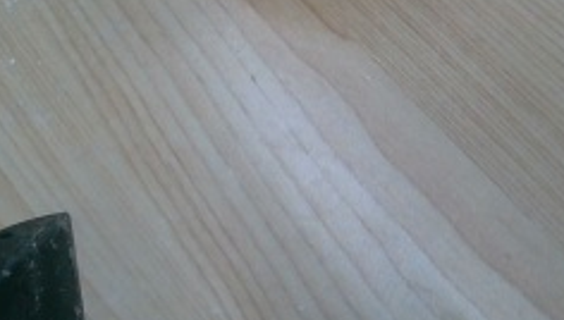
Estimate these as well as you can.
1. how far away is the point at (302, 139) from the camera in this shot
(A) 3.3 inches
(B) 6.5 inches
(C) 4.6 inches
B
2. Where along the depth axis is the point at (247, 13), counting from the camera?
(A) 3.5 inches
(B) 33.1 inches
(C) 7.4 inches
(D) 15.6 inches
C
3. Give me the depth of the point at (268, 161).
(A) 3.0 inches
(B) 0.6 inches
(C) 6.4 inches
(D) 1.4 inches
C
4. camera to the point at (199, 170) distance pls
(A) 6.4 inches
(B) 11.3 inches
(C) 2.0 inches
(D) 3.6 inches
A
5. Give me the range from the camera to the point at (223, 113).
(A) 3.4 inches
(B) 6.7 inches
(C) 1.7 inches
B
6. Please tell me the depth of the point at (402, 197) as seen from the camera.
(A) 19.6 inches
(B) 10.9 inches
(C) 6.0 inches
C
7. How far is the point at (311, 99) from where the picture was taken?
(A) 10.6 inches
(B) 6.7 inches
B
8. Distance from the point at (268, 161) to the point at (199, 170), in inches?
0.9 inches.
